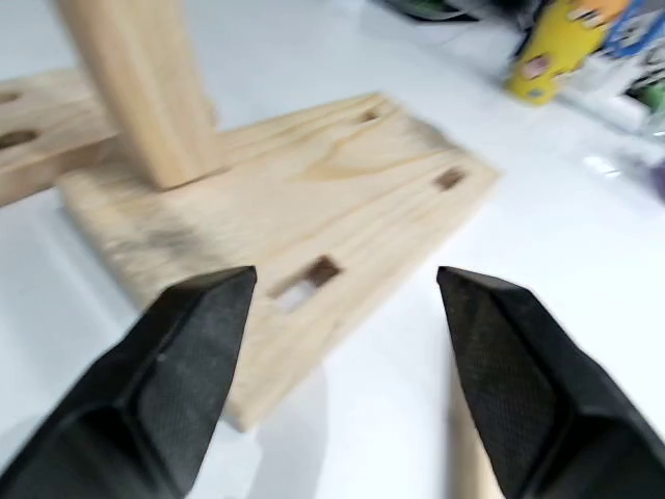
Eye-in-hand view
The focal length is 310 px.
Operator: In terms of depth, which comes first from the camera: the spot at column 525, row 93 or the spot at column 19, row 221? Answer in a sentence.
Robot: Comparing the spot at column 525, row 93 with the spot at column 19, row 221, the nearer to the camera is the spot at column 19, row 221.
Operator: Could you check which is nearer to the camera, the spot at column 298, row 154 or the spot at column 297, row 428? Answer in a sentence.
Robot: Checking the spot at column 298, row 154 against the spot at column 297, row 428, the one with less depth is the spot at column 297, row 428.
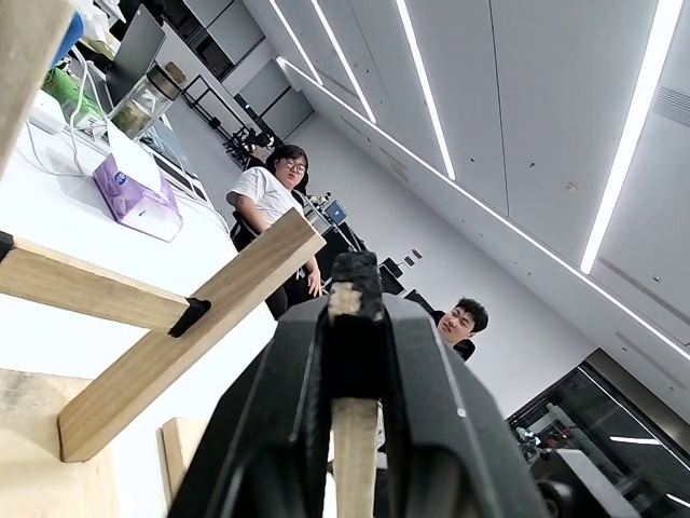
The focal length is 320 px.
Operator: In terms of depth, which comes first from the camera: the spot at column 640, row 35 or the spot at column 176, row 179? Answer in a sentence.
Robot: Comparing the spot at column 640, row 35 with the spot at column 176, row 179, the nearer to the camera is the spot at column 176, row 179.
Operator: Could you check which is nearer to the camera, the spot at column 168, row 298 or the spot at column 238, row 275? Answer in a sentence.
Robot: Checking the spot at column 168, row 298 against the spot at column 238, row 275, the one with less depth is the spot at column 168, row 298.
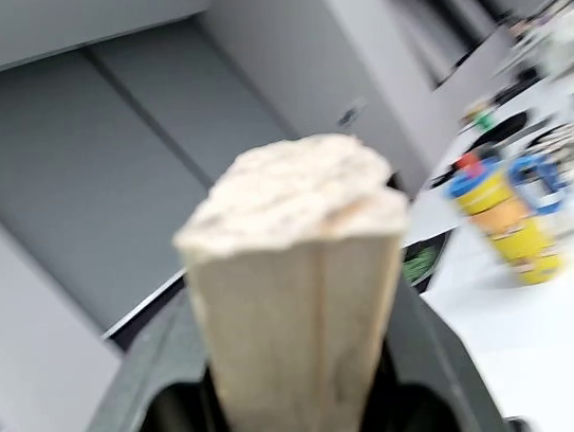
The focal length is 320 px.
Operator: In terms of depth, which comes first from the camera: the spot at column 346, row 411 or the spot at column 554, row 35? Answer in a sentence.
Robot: Comparing the spot at column 346, row 411 with the spot at column 554, row 35, the nearer to the camera is the spot at column 346, row 411.
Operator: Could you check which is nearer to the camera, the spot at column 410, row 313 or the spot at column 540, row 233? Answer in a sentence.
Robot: Checking the spot at column 410, row 313 against the spot at column 540, row 233, the one with less depth is the spot at column 410, row 313.
